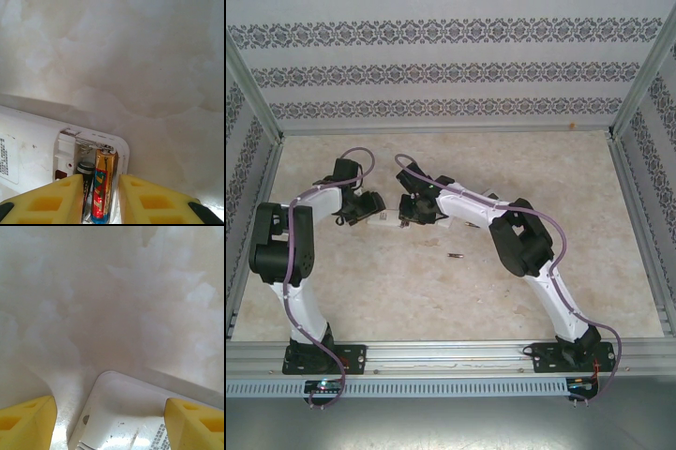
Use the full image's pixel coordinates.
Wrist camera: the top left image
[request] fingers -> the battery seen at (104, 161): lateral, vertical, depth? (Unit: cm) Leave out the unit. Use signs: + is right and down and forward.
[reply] [+0.2, -1.3, +0.1]
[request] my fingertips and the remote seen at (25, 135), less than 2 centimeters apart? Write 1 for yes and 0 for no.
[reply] 0
